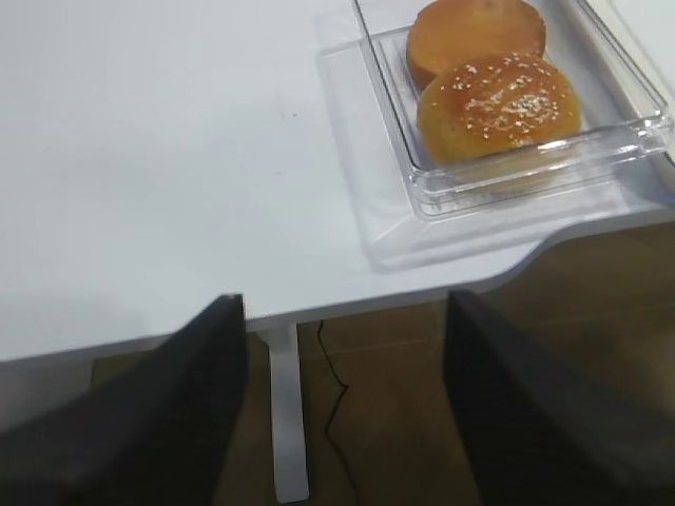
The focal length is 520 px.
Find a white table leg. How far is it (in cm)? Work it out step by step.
Pixel: (288, 411)
Edge pixels: (272, 414), (302, 411)
Apparent size = sqrt((302 - 272)^2 + (414 - 411)^2) = 30 px
Physical size ≈ 6.3 cm
Distance from the camera = focal length * physical size / apparent size = 520 * 6.3 / 30 = 109.2 cm
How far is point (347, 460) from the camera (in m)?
1.01
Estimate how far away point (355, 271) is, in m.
0.29
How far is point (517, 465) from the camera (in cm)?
7.7
